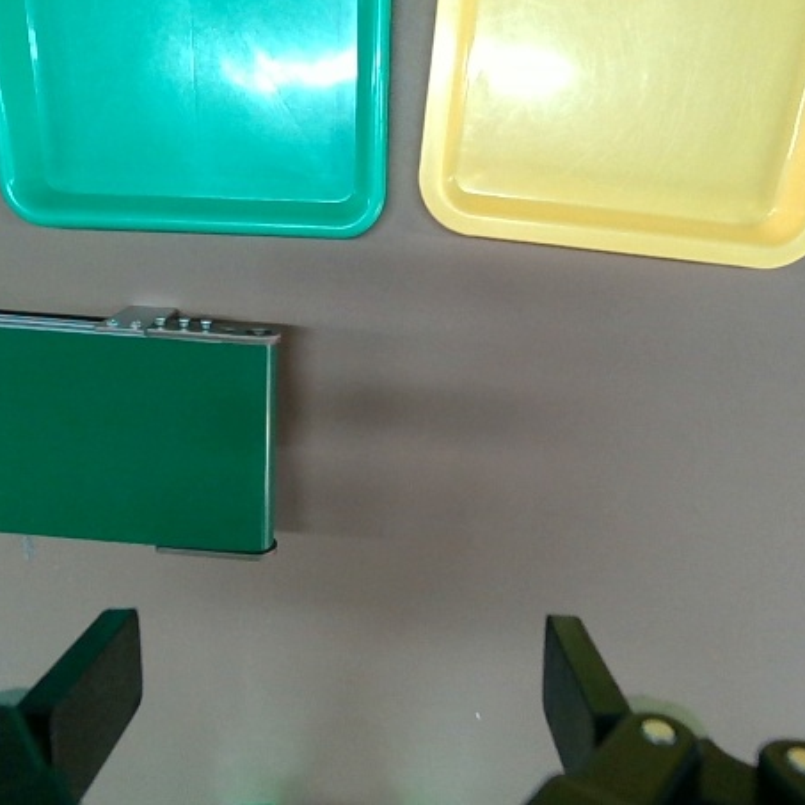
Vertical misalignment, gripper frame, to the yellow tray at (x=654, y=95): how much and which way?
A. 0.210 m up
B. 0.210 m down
A. 0.210 m up

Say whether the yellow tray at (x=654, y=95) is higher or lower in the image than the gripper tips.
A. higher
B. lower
A. higher

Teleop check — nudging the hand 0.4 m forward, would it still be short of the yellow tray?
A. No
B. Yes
A. No

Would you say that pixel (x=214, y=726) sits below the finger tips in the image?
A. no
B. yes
B. yes

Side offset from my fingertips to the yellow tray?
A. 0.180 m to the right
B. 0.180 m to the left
A. 0.180 m to the right

